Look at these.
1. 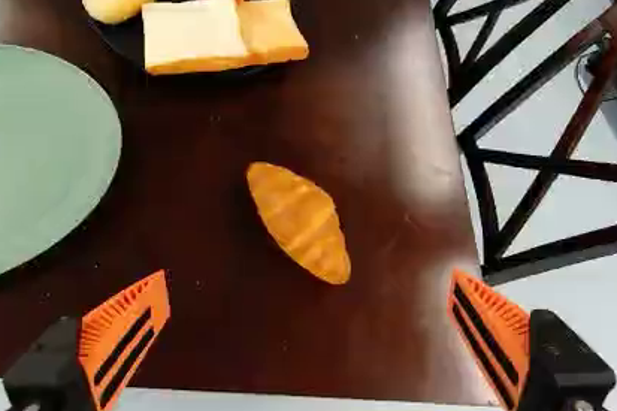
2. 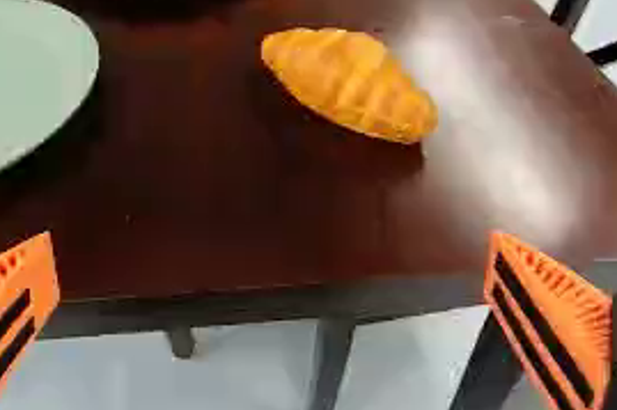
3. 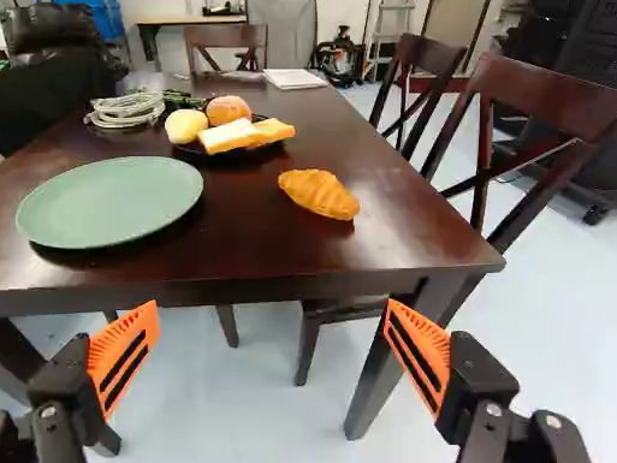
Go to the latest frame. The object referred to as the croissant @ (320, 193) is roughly 13.2 cm long.
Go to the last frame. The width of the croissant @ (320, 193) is 6.5 cm.
